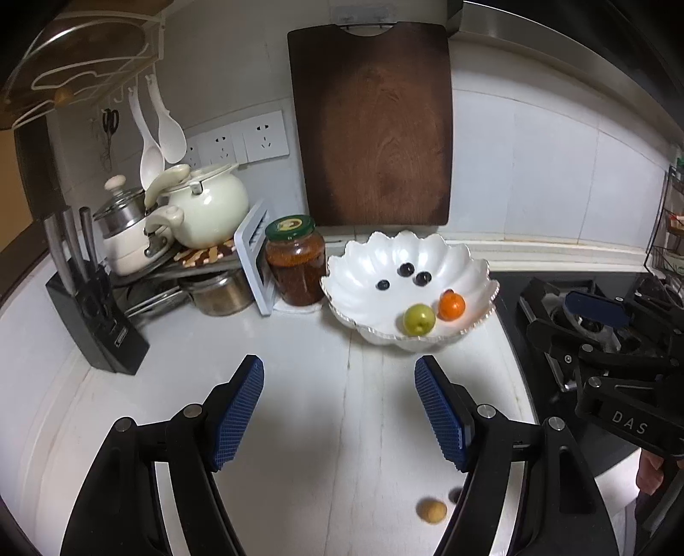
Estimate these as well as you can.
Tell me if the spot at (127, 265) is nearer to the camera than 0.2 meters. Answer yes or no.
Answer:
no
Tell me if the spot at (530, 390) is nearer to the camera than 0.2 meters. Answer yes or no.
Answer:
no
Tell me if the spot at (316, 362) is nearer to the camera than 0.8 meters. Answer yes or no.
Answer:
yes
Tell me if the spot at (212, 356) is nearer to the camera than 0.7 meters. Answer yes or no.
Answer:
yes
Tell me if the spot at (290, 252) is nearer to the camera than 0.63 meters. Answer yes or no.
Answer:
yes
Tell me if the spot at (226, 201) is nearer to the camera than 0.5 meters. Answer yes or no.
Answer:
yes
